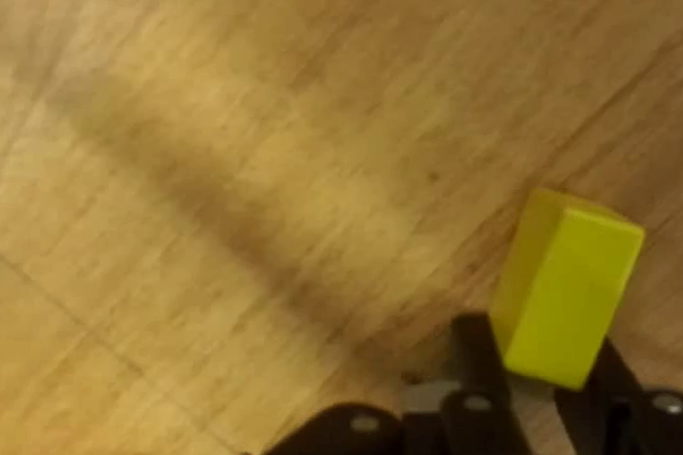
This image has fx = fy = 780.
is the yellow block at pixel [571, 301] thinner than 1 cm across no
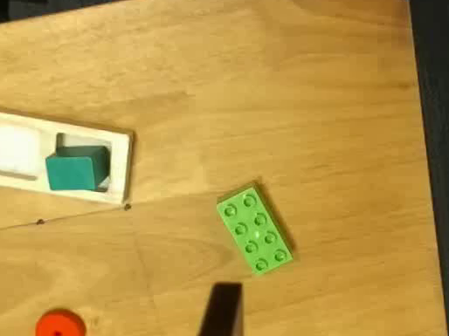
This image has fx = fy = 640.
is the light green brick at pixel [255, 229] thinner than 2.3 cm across no
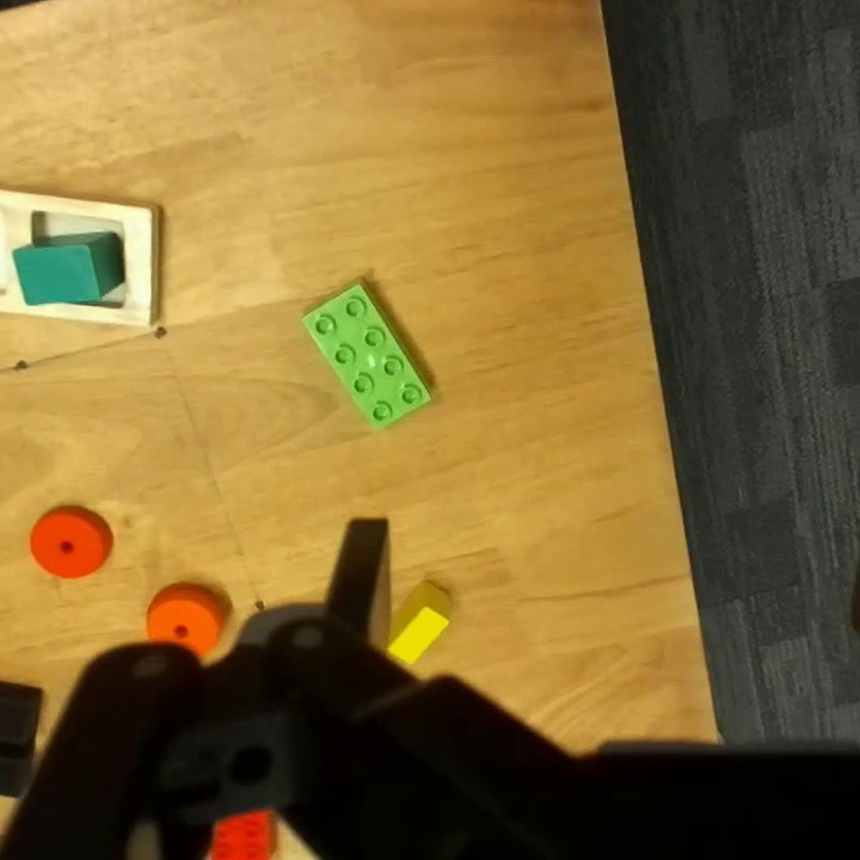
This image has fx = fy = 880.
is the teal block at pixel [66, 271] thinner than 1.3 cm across no
